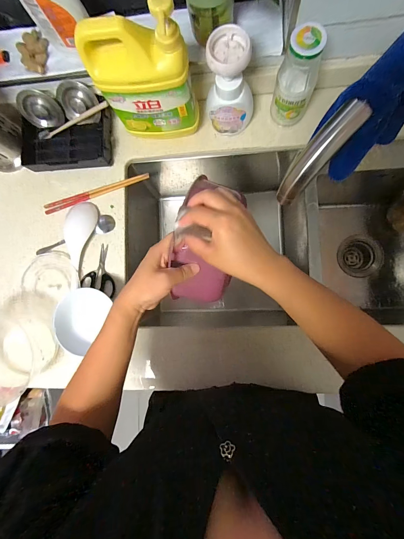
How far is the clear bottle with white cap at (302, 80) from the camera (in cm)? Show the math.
Endpoints: (312, 22), (283, 126)
Real size ≈ 18.0 cm
Size in pixels = √((312 - 283)² + (126 - 22)²) = 108 px
Focal length ≈ 270 px
Distance = focal length · real size / size in pixels = 270 · 18.0 / 108 = 45.0 cm
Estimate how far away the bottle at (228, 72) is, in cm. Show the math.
Endpoints: (228, 23), (230, 134)
Real size ≈ 18.8 cm
Size in pixels = √((230 - 228)² + (134 - 23)²) = 111 px
Distance = focal length · real size / size in pixels = 270 · 18.8 / 111 = 45.7 cm
